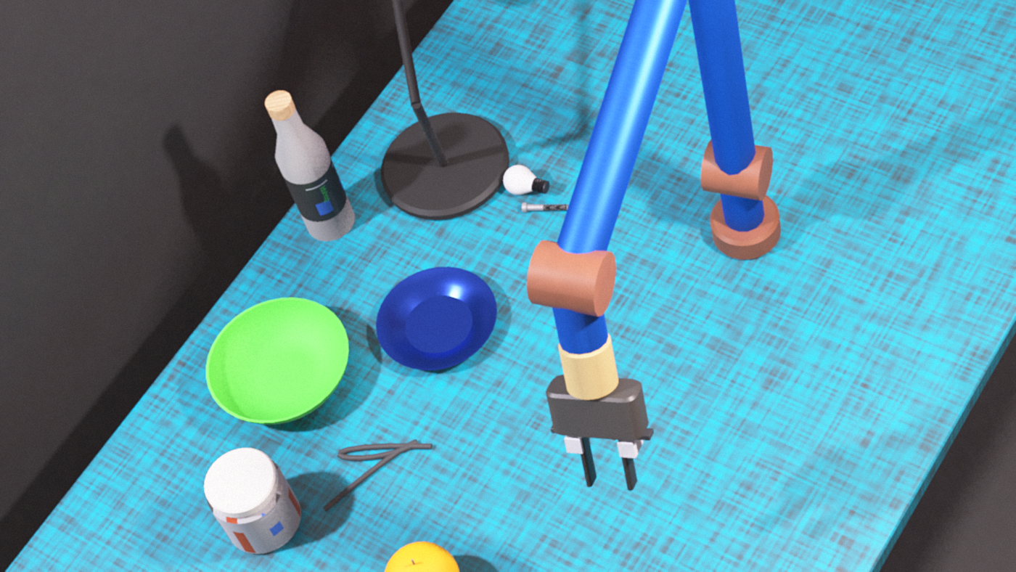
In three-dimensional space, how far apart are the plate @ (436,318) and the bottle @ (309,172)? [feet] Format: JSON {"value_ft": 0.7}
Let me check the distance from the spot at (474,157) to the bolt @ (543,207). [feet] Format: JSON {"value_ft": 0.4}
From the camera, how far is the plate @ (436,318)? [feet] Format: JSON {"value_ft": 7.6}
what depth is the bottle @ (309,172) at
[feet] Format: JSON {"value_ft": 7.5}
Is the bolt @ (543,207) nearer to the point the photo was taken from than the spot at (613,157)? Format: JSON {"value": false}
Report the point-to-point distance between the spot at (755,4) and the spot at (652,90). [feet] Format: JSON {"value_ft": 2.3}
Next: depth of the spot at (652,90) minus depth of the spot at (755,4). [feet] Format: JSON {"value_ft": -2.2}
